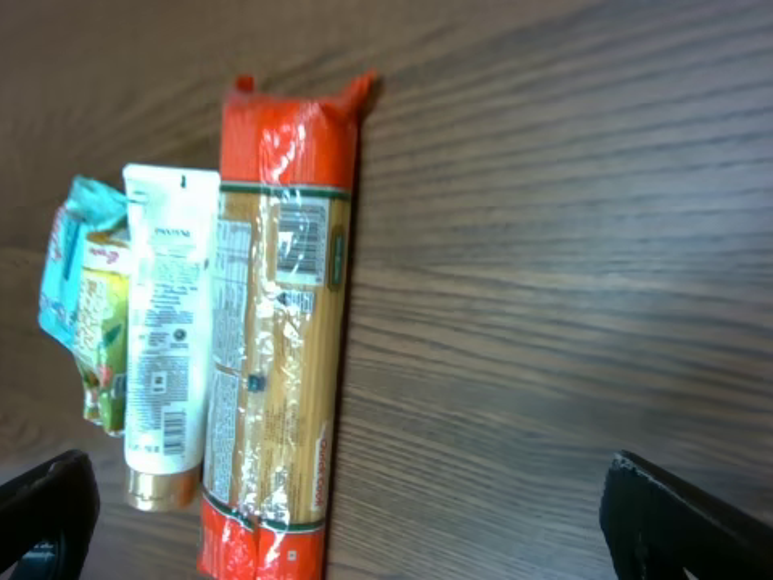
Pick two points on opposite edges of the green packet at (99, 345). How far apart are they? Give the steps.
Physical size ~ 13.2 cm
Endpoints: (97, 422), (103, 232)
Size in the image = sqrt((103 - 97)**2 + (422 - 232)**2) = 190 px
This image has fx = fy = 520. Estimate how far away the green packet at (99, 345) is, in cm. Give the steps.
Distance = focal length * physical size / size in the image = 520 * 13.2 / 190 = 36.1 cm
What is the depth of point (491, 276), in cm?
24.6
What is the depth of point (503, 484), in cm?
24.4
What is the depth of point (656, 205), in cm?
20.9
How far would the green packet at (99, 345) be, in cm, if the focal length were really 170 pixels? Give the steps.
Distance = focal length * physical size / size in the image = 170 * 13.2 / 190 = 11.8 cm
